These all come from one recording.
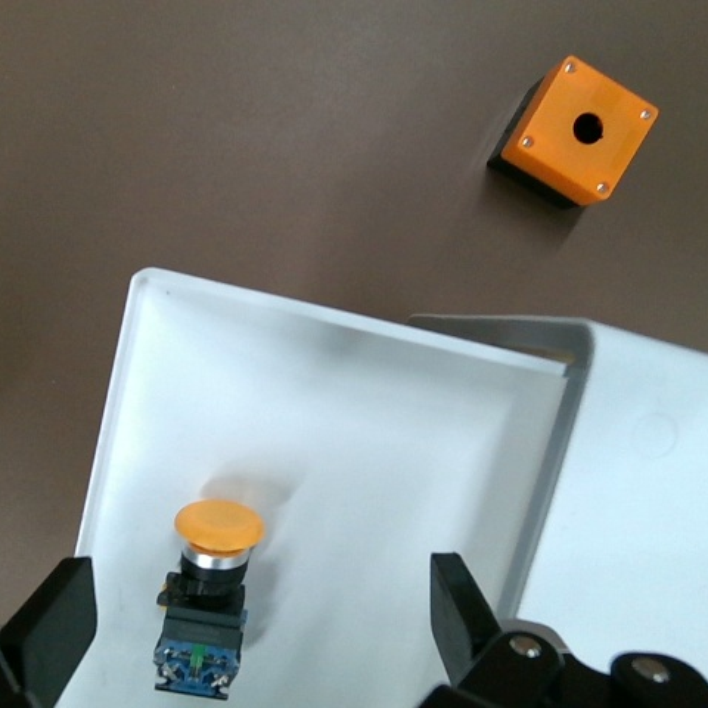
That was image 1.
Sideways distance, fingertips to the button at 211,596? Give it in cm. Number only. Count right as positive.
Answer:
-2.5
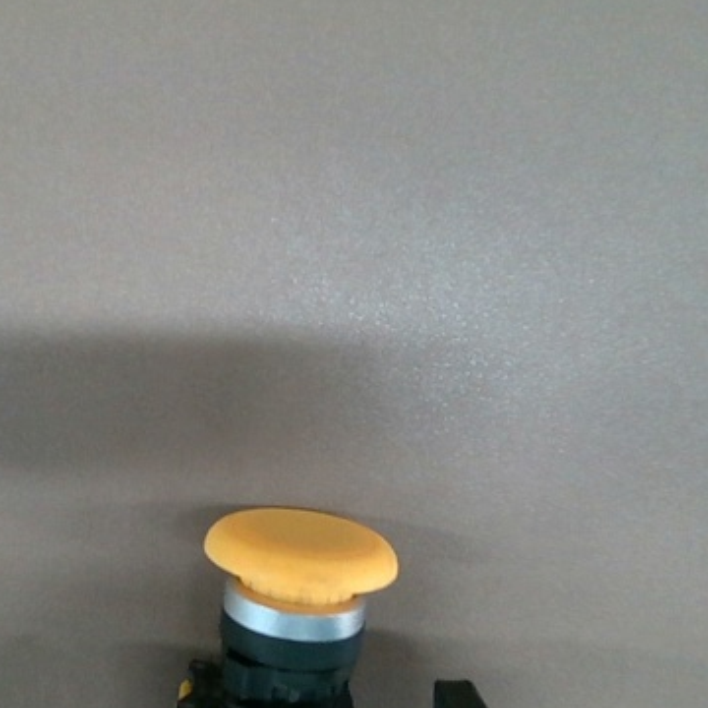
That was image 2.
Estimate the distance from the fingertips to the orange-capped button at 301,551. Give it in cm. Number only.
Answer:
3.9
